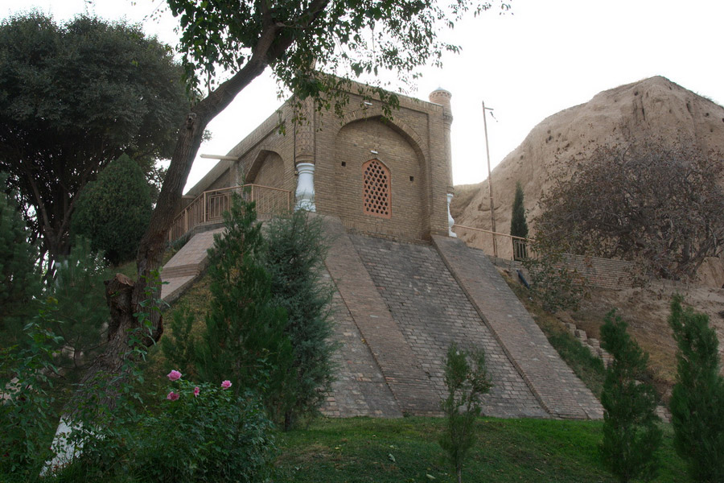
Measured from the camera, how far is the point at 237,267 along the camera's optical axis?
22.0 feet

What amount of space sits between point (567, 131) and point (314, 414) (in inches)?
1062

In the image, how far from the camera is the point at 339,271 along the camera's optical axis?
1322 centimetres

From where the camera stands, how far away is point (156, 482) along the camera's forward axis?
4.53 metres

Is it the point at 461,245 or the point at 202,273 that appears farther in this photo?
the point at 461,245

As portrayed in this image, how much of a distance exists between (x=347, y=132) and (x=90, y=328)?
31.6ft

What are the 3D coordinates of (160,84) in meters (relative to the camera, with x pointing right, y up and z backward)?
(-6.44, 5.03, -21.38)

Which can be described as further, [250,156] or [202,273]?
[250,156]

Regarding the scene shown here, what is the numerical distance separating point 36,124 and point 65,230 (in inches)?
130

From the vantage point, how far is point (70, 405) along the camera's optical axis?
4.91 m

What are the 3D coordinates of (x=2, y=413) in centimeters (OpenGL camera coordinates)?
(-224, -107, -416)

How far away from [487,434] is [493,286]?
7.43 meters

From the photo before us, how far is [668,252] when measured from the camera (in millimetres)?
19016

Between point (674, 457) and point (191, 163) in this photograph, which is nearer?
point (191, 163)

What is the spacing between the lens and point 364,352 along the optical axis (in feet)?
36.9

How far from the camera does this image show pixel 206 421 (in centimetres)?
481

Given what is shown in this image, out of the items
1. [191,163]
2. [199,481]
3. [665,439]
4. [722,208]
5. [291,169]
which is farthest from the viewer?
[722,208]

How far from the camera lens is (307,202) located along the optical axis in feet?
48.3

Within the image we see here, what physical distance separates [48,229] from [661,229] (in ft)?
60.2

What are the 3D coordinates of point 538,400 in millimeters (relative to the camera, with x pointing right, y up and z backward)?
(3153, -2837, -11945)

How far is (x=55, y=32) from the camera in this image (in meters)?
20.3

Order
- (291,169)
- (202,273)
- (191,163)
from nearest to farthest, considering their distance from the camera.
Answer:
(191,163) < (202,273) < (291,169)

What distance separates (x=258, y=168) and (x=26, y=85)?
7.30 metres
